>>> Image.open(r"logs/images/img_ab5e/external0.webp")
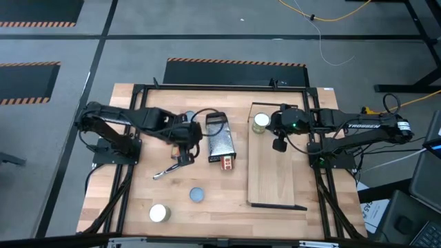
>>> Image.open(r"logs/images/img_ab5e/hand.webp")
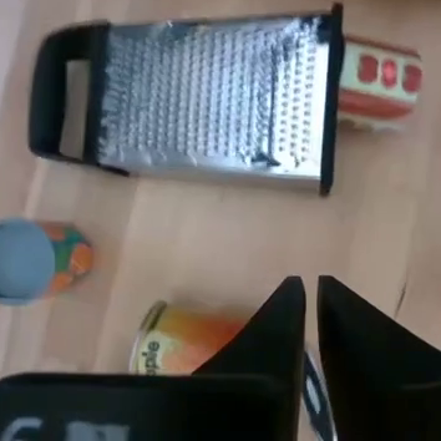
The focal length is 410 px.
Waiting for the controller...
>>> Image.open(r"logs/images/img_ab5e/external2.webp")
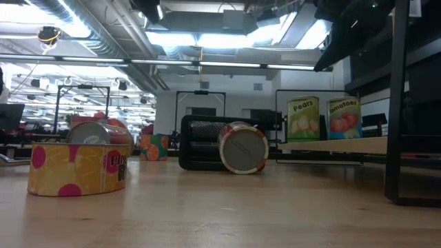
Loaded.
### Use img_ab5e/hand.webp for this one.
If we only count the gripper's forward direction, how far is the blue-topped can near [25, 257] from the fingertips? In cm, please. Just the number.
16.8

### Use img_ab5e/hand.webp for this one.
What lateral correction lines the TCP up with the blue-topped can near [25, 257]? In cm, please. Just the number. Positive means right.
-18.9

